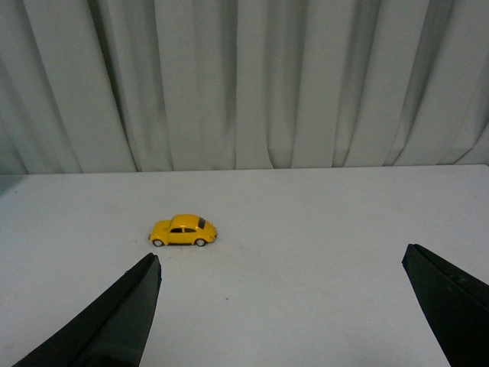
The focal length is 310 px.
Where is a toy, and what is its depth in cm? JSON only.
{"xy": [187, 228], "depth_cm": 46.1}
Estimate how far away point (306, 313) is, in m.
0.382
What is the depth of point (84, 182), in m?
0.639
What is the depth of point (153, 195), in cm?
59.8
